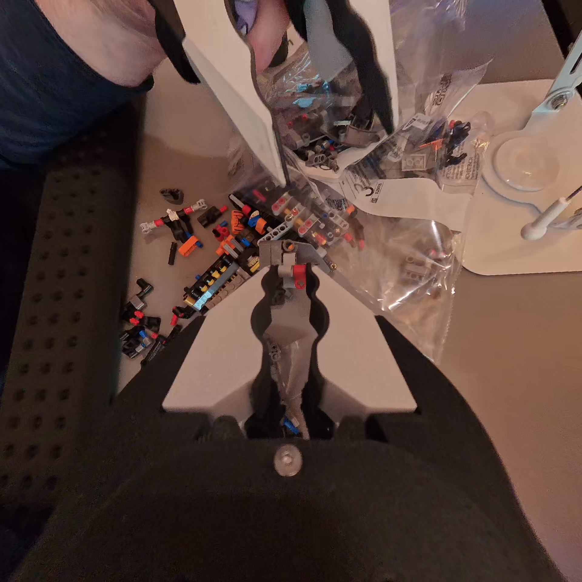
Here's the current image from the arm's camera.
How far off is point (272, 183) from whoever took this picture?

8.8 inches

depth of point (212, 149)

11.2 inches

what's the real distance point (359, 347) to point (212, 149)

11.7 inches

